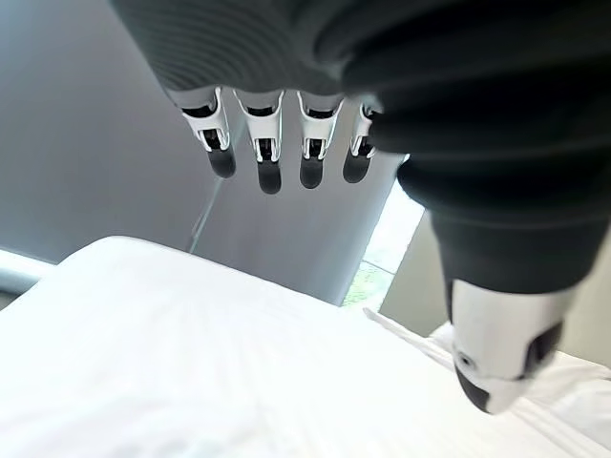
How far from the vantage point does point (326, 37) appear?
0.06m

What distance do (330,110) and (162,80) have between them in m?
0.08

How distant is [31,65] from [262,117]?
1.11 m

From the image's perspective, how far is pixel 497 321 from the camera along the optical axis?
88mm

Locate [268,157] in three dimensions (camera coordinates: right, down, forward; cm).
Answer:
(-2.7, -5.4, 18.4)

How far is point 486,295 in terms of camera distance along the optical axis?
85 mm

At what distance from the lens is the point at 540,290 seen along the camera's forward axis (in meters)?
0.08

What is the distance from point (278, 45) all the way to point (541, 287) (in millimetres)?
86

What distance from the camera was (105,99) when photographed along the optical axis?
35.23 inches

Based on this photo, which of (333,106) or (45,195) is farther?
(45,195)

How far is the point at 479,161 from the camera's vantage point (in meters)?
0.06

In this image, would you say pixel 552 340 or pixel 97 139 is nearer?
pixel 552 340

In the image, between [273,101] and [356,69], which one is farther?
[273,101]

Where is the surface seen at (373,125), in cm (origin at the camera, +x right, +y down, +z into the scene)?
(1.5, -2.9, 7.1)

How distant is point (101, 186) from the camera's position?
95.8cm

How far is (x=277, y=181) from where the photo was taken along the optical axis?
0.20 metres

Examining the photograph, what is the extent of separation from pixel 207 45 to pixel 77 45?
1.13 metres
